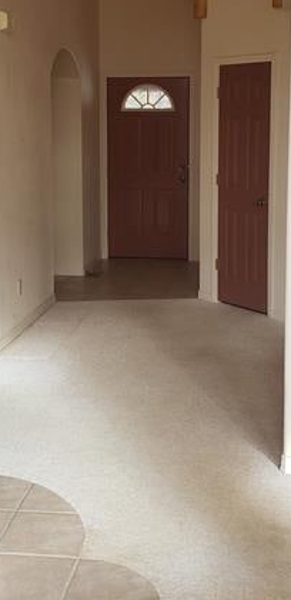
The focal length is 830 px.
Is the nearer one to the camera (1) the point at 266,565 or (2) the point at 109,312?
(1) the point at 266,565

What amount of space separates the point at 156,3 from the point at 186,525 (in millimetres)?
6563

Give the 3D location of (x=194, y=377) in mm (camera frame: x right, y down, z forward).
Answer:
(306, 478, 5245)

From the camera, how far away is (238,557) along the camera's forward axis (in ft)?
10.4

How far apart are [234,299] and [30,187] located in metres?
2.01

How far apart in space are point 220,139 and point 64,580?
4.75m

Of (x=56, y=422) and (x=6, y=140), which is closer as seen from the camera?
(x=56, y=422)

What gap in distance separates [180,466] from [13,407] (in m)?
1.16

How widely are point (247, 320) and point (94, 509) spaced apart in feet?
10.9

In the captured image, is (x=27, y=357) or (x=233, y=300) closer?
(x=27, y=357)

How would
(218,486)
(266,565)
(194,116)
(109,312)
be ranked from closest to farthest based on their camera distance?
(266,565) < (218,486) < (109,312) < (194,116)

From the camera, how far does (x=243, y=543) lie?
327 cm

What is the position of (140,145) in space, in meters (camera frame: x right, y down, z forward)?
(-0.05, -1.70, 9.01)

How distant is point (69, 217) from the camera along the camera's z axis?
8238 mm

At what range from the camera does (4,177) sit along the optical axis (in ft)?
18.7

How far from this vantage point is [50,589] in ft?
9.60

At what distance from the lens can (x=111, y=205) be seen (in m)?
9.23

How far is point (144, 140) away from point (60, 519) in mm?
6159

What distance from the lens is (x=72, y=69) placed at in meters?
7.77

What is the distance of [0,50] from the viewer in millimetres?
5459

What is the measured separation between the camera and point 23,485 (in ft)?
12.2

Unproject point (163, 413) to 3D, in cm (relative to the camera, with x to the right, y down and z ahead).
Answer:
(10, 62, 465)

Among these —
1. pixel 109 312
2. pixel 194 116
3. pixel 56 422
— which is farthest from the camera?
pixel 194 116
